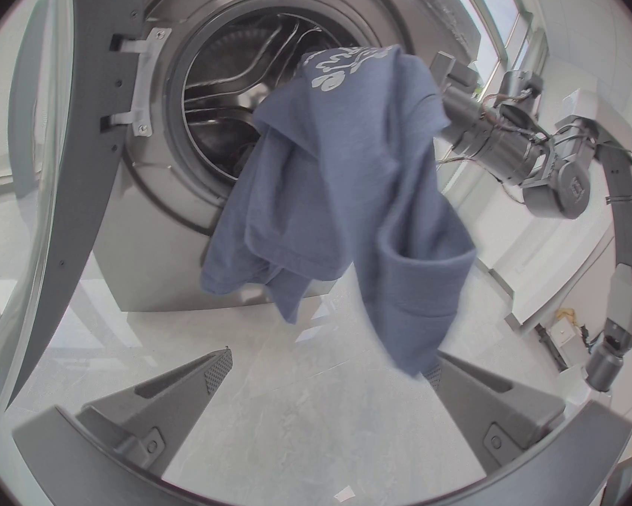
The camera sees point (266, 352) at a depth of 42.8 centimetres.
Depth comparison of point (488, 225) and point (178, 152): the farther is point (488, 225).
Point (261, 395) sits 34.7 centimetres from the camera.
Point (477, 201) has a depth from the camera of 170.0 centimetres.
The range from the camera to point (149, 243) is 25.7 centimetres.
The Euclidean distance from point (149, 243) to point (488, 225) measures 259.2 centimetres.
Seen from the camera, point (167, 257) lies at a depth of 29.2 centimetres.
